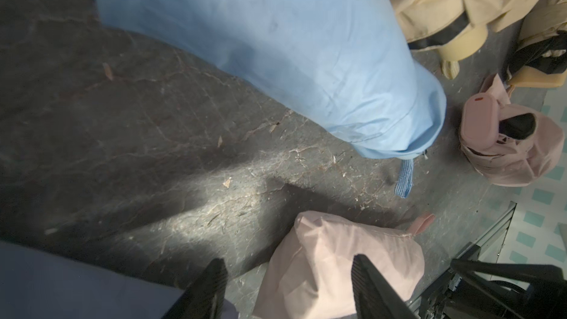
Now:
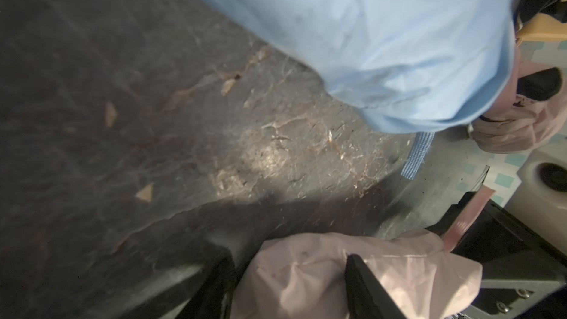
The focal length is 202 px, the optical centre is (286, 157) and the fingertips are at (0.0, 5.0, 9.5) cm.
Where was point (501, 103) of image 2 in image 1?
[484, 140]
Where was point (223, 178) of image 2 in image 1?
[266, 180]
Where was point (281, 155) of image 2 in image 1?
[300, 169]
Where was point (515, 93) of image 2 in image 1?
[497, 132]
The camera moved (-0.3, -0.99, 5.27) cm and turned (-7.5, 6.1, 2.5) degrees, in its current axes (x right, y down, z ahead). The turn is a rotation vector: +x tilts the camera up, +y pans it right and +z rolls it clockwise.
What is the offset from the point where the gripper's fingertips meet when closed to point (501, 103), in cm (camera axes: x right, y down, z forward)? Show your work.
Match in image 1: (484, 140)
Lens distortion: small
Without the rotation = (484, 140) rotated by (7.5, -6.1, -2.5) degrees = (448, 108)
Shift in x = 448 − 501 = -53 px
Pixels from centre = 448 − 286 = 162 px
Depth = (focal length × move right − pixels from centre × move ahead) / shift = (202 × (-0.3) − 162 × 5.27) / (-53) = (-60.6 − 853.74) / (-53) = -914.34 / (-53) = 17.3 cm
Right of the camera ≈ 18.5 cm
Down from the camera ≈ -4.3 cm
From the fingertips = (right, down, depth) − fingertips = (18.5, -4.3, 17.3) − (0.0, 5.0, 9.5) = (18.5, -9.3, 7.8) cm
Is that point where the fingertips would close? no
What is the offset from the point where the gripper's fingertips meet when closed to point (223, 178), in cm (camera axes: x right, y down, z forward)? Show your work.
Match in image 1: (266, 180)
Lens distortion: small
Without the rotation = (266, 180) rotated by (7.5, -6.1, -2.5) degrees = (245, 155)
Shift in y = 155 − 178 = -23 px
Pixels from centre = 155 − 157 = -2 px
Depth = (focal length × move down − pixels from centre × move ahead) / shift = (202 × (-0.99) − (-2) × 5.27) / (-23) = (-199.98 − (-10.54)) / (-23) = -189.44 / (-23) = 8.2 cm
Right of the camera = (x − centre x) × depth / focal length = (223 − 286) × 8.2 / 202 = -2.6 cm
Down from the camera = (y − centre y) × depth / focal length = (178 − 157) × 8.2 / 202 = 0.9 cm
From the fingertips = (right, down, depth) − fingertips = (-2.6, 0.9, 8.2) − (0.0, 5.0, 9.5) = (-2.6, -4.1, -1.3) cm
Is that point where the fingertips would close? no
